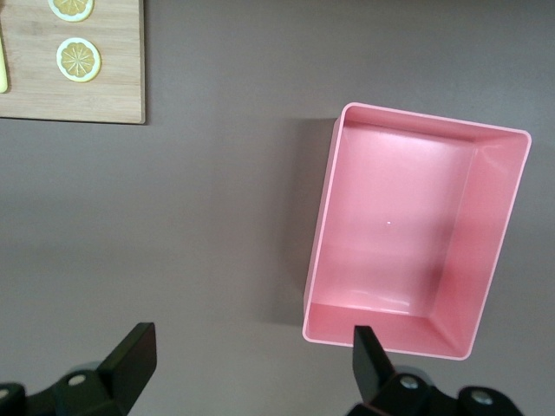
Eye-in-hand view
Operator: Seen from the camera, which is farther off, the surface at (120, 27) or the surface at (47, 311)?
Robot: the surface at (47, 311)
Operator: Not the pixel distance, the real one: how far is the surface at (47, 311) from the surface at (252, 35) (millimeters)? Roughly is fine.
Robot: about 551 millimeters
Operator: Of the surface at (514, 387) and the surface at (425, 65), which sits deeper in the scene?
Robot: the surface at (514, 387)
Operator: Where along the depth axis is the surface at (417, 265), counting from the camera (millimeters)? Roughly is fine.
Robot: about 548 millimeters
